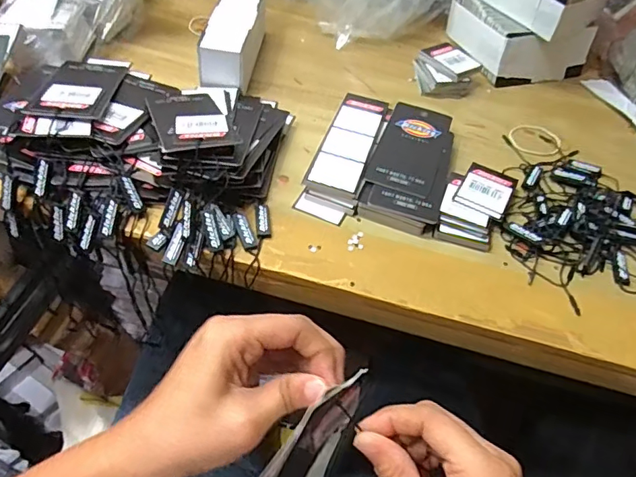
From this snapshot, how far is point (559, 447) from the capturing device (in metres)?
0.951

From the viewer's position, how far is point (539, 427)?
101.6 centimetres

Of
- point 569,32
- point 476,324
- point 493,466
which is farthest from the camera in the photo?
point 569,32

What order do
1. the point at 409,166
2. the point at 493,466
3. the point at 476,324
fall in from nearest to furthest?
the point at 493,466
the point at 476,324
the point at 409,166

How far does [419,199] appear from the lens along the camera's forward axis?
353 mm

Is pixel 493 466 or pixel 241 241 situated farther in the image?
pixel 241 241

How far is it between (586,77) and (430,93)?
0.624 ft

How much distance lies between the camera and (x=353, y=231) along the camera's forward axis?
1.143 ft

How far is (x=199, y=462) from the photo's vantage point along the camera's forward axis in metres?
0.214

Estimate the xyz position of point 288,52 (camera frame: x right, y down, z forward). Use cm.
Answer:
(-2.9, -18.6, 49.4)

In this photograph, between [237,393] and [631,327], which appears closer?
[237,393]

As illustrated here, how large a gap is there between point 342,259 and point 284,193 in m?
0.071

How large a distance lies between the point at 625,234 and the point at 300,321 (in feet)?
0.877

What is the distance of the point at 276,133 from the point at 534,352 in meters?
0.239

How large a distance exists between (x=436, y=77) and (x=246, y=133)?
209 mm

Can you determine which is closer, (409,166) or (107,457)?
(107,457)

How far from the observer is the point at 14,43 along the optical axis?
1.315 ft

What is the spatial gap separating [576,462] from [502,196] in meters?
0.777

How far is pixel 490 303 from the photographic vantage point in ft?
1.043

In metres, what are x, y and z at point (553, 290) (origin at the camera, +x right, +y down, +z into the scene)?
(0.158, 0.034, 0.330)

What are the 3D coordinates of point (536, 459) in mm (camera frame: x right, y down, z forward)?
(425, 429, 959)

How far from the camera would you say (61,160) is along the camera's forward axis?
1.090 feet

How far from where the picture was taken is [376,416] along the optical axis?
0.244m
